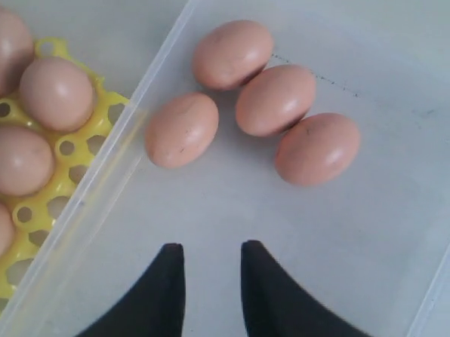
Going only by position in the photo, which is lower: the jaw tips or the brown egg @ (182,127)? The jaw tips
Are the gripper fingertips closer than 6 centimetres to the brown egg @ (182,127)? No
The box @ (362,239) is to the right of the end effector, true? Yes
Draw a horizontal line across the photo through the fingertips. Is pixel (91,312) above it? No
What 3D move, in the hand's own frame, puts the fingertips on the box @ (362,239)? 10.9 centimetres to the right / 6.7 centimetres down / 12.8 centimetres forward
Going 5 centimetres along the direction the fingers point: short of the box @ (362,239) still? Yes
